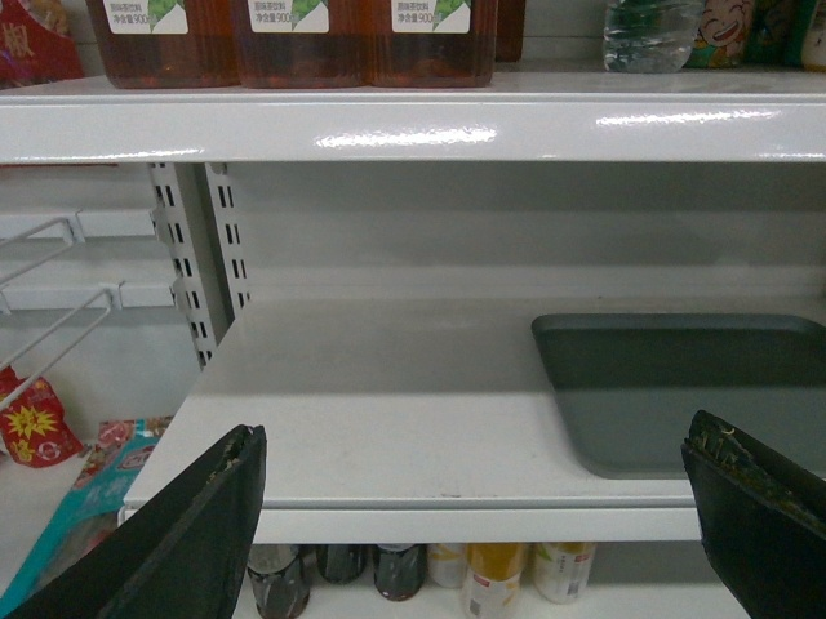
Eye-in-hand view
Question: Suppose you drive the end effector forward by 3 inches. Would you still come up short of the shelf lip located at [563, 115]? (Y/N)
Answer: Y

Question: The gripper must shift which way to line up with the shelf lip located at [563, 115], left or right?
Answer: right

